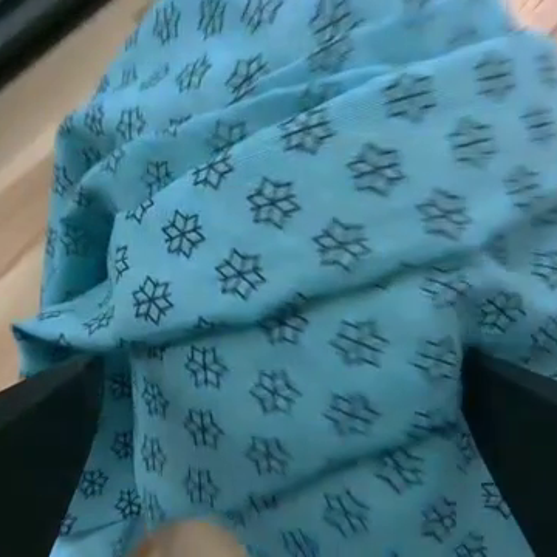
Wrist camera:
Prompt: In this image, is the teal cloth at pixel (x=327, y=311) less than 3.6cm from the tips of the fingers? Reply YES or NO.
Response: YES

